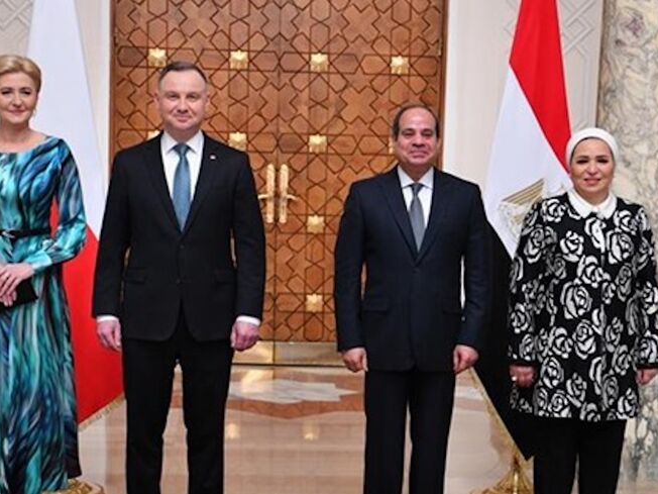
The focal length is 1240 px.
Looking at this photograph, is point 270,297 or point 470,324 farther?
point 270,297

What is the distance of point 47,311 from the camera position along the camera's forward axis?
434 cm

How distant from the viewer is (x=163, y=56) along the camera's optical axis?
29.2 feet

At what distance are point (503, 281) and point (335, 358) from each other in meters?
4.05

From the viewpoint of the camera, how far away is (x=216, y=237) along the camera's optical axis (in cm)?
422

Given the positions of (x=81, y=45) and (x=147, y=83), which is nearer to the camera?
(x=81, y=45)

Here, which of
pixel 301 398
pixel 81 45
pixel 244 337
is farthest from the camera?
pixel 301 398

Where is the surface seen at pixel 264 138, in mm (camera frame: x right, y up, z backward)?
(-468, 788, -9045)

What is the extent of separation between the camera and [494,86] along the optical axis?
872 centimetres

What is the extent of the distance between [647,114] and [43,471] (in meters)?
3.38

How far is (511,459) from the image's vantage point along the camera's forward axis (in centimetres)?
638

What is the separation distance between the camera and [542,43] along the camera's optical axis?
216 inches

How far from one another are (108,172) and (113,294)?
4.73m

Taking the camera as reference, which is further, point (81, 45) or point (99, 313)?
point (81, 45)

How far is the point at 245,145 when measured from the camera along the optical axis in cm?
902

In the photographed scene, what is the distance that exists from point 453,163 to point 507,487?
3656 mm

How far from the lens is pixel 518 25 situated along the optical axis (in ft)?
18.2

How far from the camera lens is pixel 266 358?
9194 millimetres

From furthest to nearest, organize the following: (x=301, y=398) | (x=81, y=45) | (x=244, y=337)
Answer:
(x=301, y=398)
(x=81, y=45)
(x=244, y=337)

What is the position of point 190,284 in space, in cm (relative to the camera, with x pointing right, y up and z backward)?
(-47, -13, -418)

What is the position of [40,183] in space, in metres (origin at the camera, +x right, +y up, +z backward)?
(-0.99, 0.22, -4.25)

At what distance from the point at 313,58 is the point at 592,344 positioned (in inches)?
203

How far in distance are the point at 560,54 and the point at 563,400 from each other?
6.17ft
